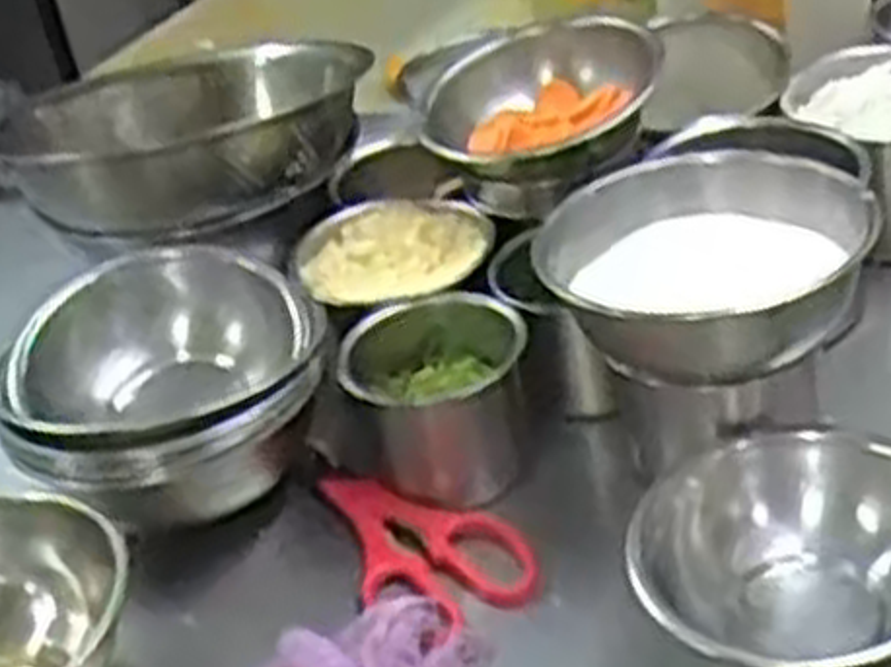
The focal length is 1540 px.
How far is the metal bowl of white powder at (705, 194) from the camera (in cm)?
79.2
